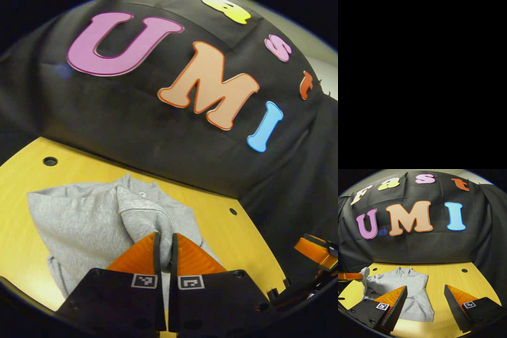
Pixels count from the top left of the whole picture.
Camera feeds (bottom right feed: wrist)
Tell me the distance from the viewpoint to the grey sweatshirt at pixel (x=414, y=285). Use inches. 16.8 in.
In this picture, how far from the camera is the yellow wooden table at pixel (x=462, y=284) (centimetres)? 41.8 cm.
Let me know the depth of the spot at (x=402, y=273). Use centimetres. 57.5 cm.
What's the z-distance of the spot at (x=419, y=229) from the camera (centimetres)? 58.5 cm.
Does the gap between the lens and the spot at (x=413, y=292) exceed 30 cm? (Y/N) Y.
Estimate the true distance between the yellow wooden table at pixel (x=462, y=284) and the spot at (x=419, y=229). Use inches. 22.4 in.
